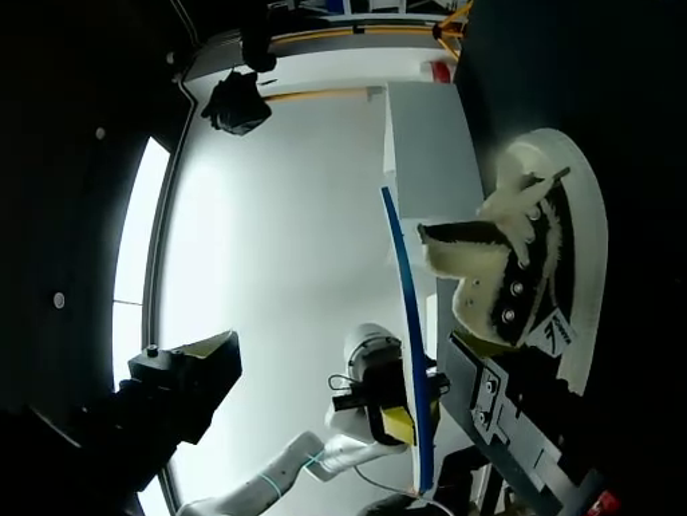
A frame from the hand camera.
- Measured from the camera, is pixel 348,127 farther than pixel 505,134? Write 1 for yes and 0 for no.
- 1
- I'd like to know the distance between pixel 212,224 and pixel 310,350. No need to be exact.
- 1.1m.
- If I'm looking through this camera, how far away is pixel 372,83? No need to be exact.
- 2.1m.
